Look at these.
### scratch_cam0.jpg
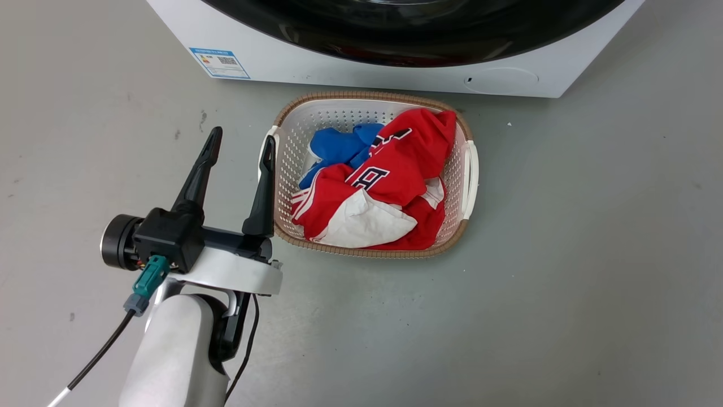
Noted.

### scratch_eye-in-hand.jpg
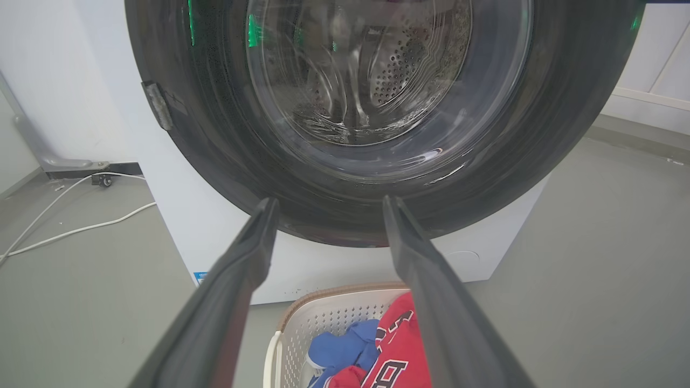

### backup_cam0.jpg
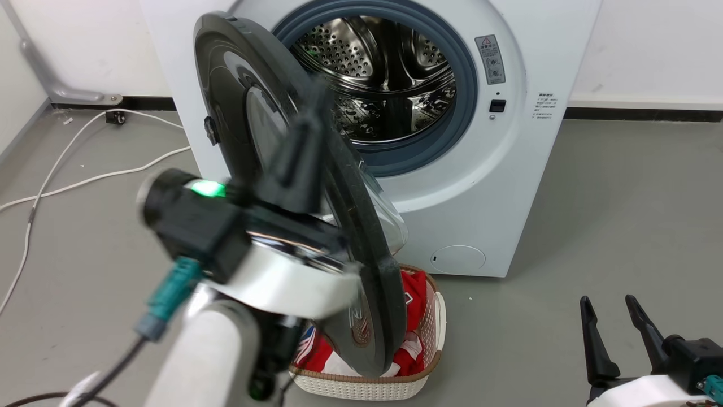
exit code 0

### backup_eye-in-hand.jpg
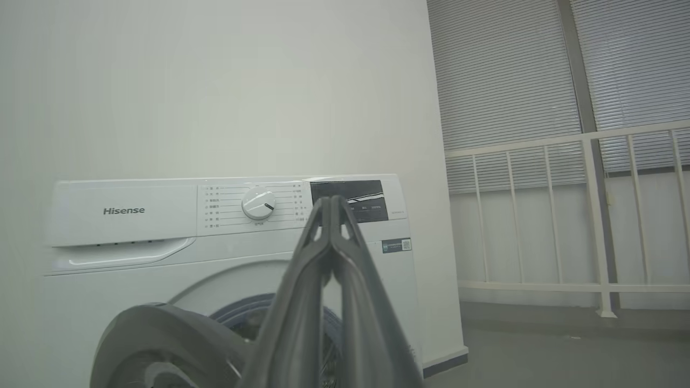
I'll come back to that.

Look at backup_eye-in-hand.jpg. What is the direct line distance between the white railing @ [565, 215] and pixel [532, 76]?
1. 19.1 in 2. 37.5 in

2

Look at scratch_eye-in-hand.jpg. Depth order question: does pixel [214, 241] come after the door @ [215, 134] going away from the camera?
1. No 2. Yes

2

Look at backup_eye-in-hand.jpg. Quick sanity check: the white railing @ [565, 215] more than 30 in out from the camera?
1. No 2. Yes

2

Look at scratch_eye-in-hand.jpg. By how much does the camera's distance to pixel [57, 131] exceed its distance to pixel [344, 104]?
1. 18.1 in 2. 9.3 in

1

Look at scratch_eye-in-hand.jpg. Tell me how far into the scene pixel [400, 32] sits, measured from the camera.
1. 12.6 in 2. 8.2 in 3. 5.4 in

1

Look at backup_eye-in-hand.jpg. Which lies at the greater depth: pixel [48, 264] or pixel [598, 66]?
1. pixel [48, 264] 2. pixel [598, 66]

2

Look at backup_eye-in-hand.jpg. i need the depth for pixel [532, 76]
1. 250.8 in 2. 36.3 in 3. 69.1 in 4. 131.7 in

3

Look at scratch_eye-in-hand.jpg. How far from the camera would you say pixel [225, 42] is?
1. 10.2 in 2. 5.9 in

1

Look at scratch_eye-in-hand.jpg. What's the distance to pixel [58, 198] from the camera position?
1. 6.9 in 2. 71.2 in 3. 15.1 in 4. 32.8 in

4

